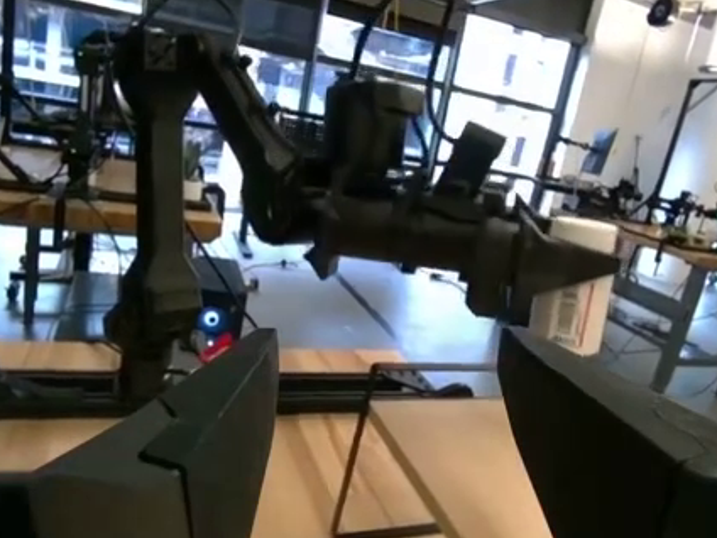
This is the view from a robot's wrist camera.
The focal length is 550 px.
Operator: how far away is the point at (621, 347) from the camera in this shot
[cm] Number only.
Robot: 354
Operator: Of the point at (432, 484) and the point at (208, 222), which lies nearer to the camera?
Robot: point at (432, 484)
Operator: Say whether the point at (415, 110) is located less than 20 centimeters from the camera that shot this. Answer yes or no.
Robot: No
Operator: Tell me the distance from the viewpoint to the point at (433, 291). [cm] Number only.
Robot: 423
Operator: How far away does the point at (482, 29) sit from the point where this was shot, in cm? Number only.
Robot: 497
